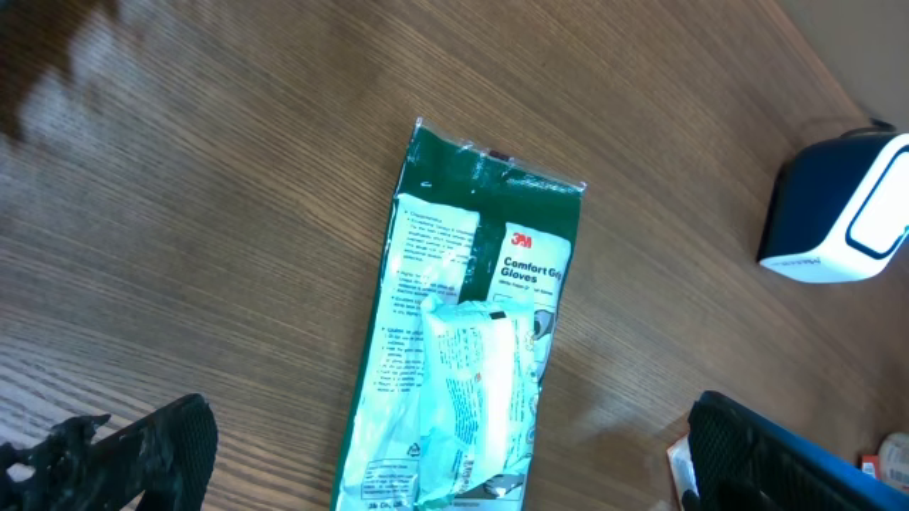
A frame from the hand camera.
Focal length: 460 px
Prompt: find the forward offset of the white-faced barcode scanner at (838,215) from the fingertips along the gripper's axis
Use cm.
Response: roughly 26.3 cm

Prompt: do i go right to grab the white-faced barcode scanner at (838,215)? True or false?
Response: true

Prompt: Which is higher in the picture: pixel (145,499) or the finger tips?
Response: the finger tips

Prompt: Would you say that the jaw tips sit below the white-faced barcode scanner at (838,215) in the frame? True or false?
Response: true

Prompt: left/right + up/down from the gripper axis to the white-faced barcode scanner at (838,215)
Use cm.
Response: right: 29.9 cm, then down: 5.5 cm

